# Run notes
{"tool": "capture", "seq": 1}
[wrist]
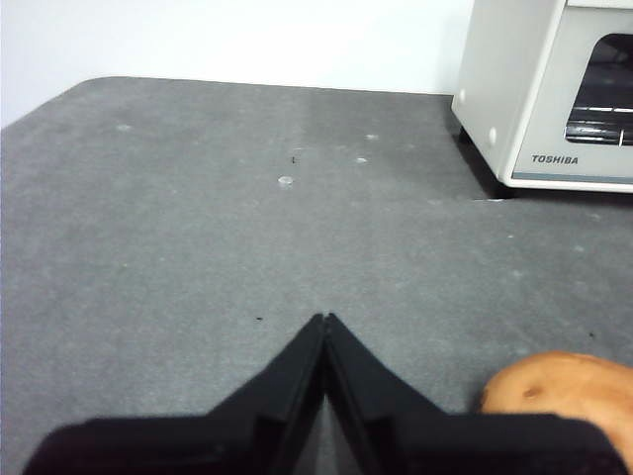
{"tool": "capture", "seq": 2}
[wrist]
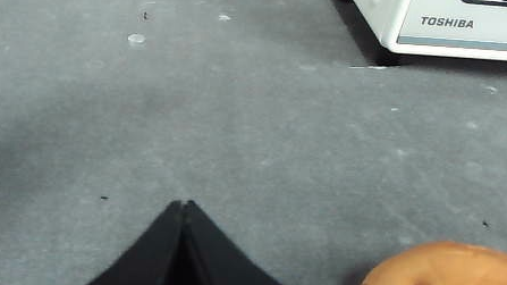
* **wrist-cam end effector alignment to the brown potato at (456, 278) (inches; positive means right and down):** [4.1, 2.3]
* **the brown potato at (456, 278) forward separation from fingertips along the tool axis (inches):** 2.3
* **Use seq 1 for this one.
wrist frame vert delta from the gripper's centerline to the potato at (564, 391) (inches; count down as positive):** 2.4
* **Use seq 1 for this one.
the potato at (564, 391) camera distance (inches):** 7.7
